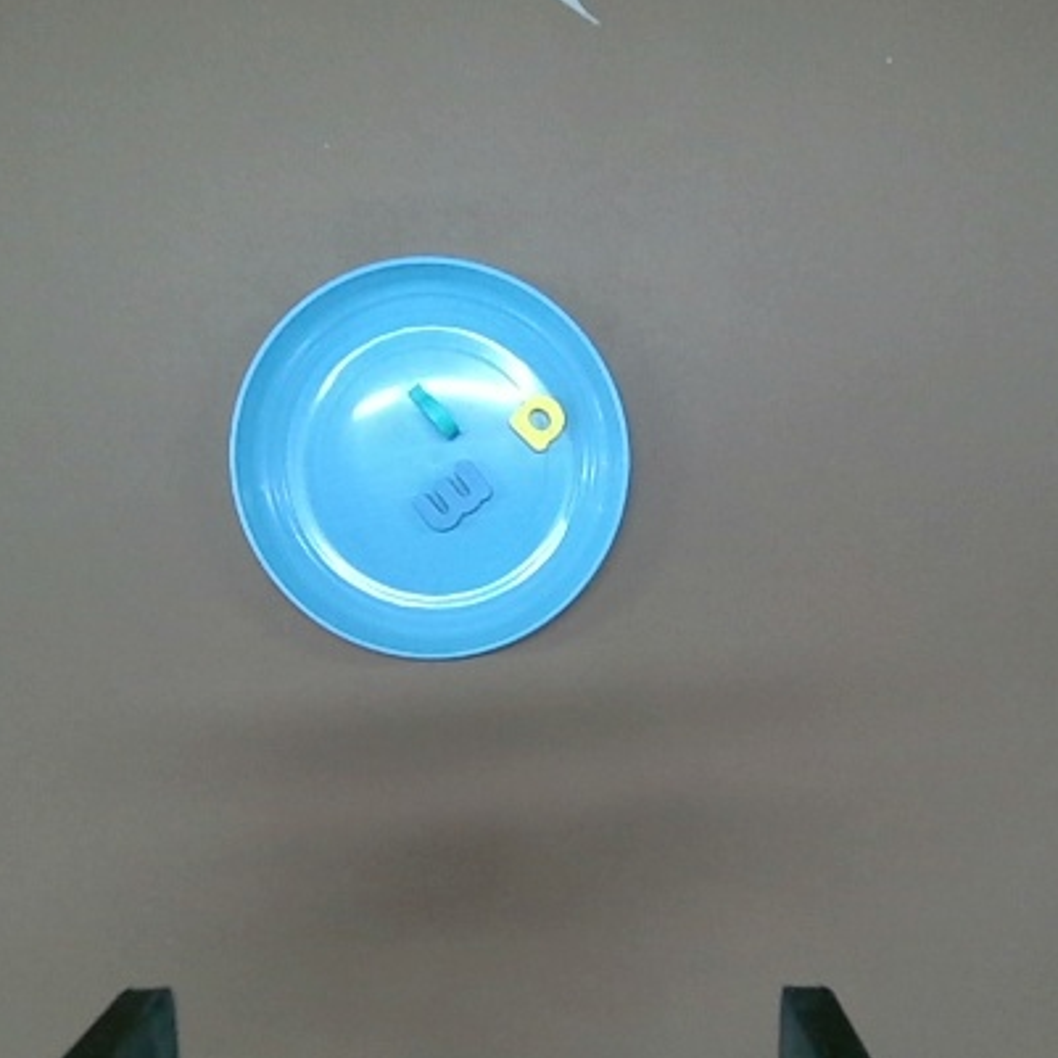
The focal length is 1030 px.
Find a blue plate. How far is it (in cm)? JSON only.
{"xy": [428, 452], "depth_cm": 52.2}
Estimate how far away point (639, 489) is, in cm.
53.6
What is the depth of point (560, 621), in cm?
54.4
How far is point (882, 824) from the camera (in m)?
0.57
